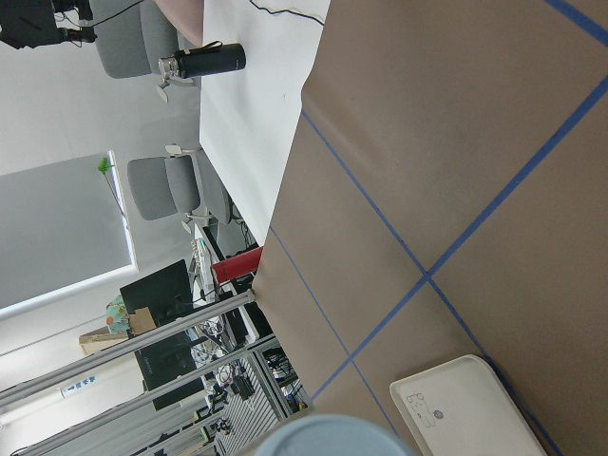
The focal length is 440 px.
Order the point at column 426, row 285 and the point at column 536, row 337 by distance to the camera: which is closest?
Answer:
The point at column 536, row 337 is closer.
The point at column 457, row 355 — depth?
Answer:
Around 693 mm.
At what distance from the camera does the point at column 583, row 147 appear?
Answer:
It's 432 mm away.
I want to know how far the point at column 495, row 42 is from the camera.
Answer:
About 476 mm from the camera.
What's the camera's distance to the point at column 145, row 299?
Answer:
It's roughly 2121 mm from the lens.
